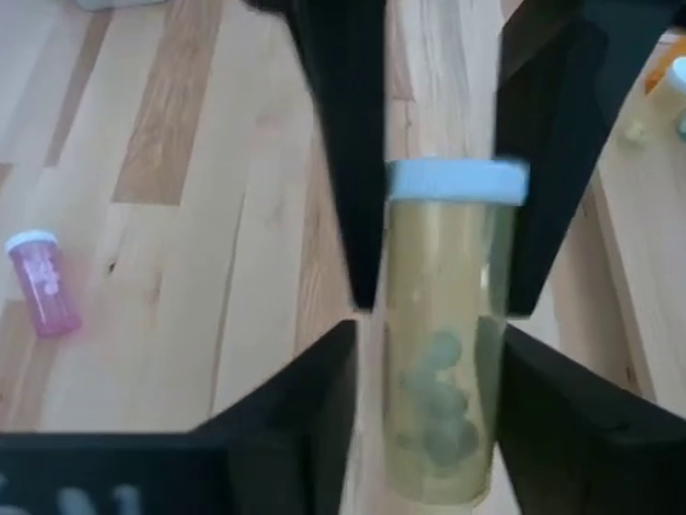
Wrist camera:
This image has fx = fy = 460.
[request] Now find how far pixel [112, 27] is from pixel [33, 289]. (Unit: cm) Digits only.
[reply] 24.2
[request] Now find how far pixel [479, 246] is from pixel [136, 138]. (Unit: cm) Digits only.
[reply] 34.4
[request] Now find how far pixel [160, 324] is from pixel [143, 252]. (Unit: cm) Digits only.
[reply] 5.3
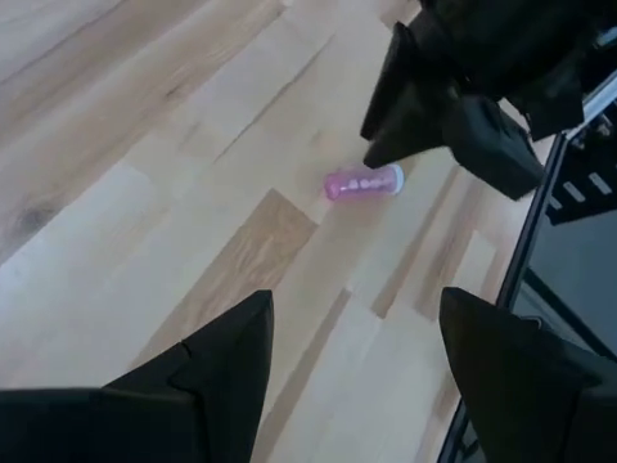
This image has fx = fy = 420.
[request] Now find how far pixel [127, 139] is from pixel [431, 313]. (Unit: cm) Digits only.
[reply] 27.0
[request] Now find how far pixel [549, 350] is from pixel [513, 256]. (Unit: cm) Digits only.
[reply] 38.4
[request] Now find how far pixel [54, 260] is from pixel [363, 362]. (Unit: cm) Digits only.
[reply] 21.6
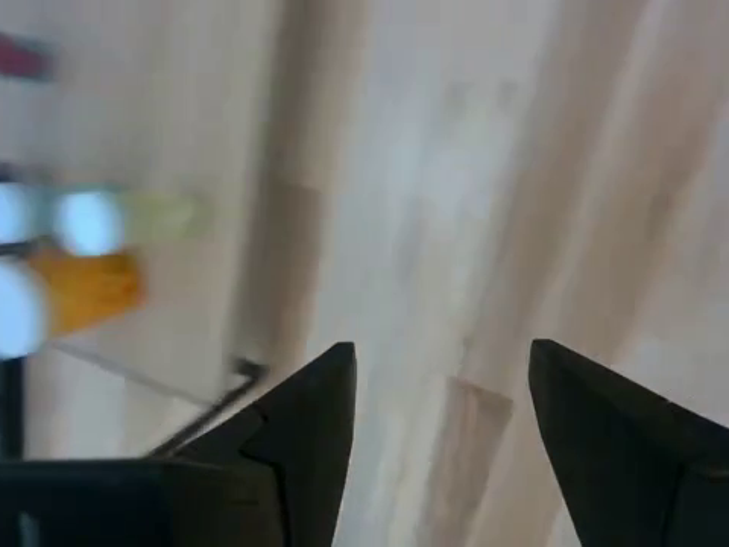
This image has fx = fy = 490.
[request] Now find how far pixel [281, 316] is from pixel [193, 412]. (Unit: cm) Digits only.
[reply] 10.8
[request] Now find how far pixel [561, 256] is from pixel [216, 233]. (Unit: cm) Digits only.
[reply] 17.9
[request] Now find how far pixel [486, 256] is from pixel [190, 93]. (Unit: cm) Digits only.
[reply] 17.1
